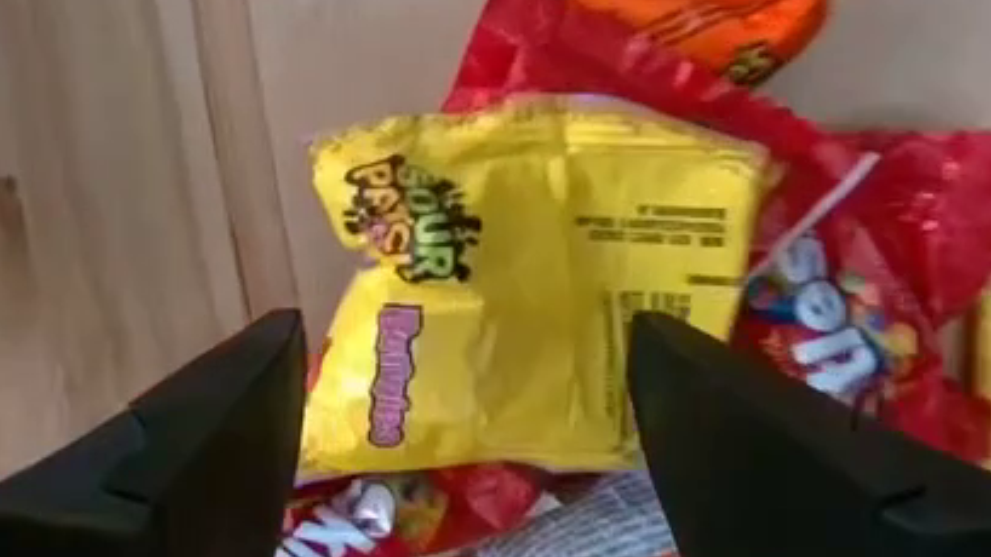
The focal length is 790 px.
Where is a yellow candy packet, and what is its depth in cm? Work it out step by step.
Pixel: (548, 219)
Endpoints: (350, 286), (737, 286)
Size in the image = 737 - 350 = 387 px
Actual size ~ 6.5 cm
Distance = focal length * actual size / size in the image = 790 * 6.5 / 387 = 13.3 cm
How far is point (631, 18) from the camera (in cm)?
13.6
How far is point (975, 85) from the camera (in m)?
0.152
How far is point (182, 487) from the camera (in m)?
0.062
